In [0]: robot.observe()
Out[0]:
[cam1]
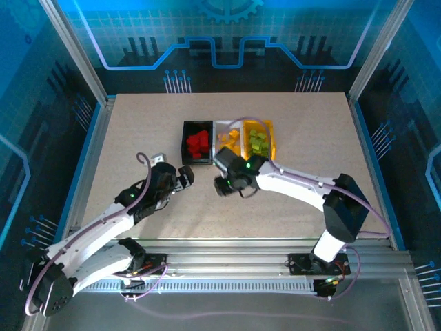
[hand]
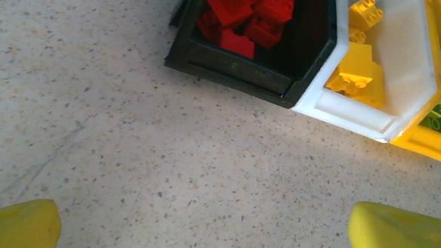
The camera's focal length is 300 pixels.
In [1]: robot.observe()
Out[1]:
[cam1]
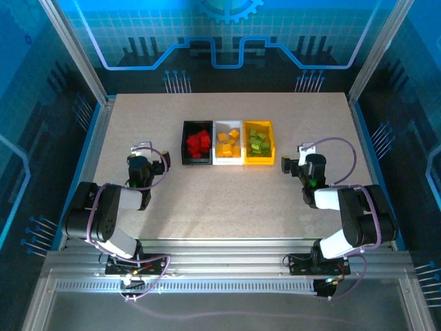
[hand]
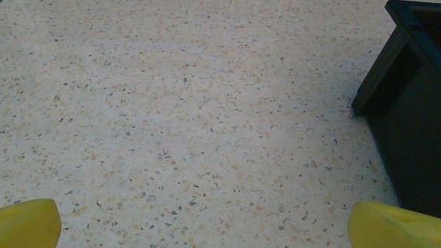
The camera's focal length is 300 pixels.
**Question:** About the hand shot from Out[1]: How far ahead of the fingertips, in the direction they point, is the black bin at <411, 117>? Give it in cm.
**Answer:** Approx. 8.9 cm.

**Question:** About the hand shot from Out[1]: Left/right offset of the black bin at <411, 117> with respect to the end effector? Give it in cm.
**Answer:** Right 12.5 cm.

